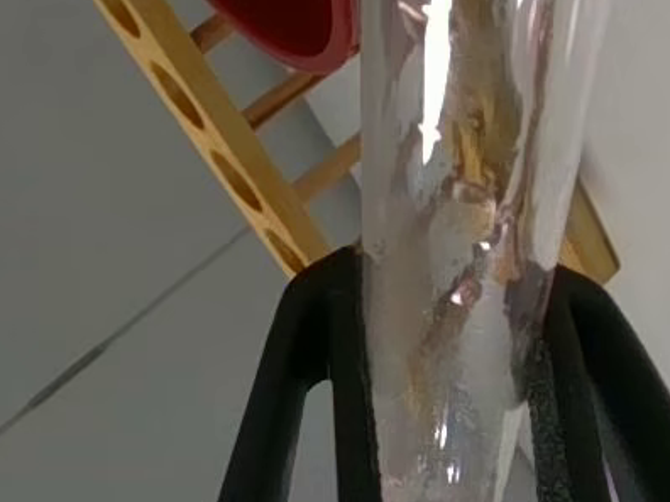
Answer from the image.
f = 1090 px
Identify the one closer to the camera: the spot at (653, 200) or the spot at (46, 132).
The spot at (653, 200)
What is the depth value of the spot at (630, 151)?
31.7 centimeters
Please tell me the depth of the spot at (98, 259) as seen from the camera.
54.2 centimeters
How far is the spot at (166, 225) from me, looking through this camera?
55.1 centimeters
